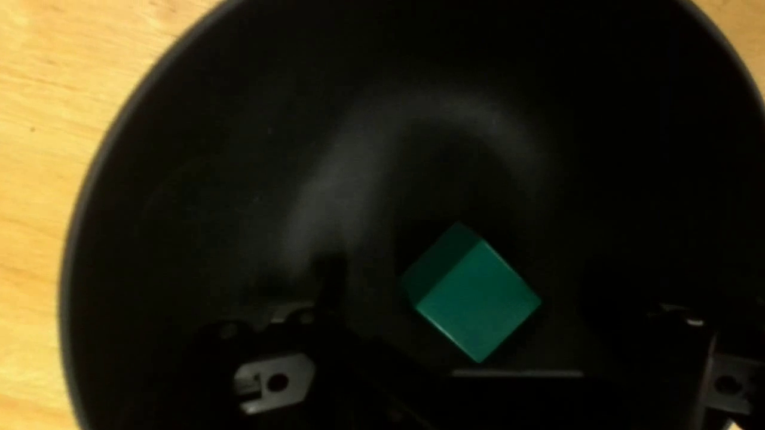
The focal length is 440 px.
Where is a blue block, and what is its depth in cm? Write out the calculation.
Position in the image: (479, 301)
Edges: (426, 251), (510, 335)
Size in the image = sqrt((510 - 426)^2 + (335 - 251)^2) = 119 px
Actual size: about 3.8 cm
Distance = focal length * actual size / size in the image = 440 * 3.8 / 119 = 14.1 cm
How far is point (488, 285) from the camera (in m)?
0.138
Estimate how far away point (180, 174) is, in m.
0.114
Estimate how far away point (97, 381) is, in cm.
10.3
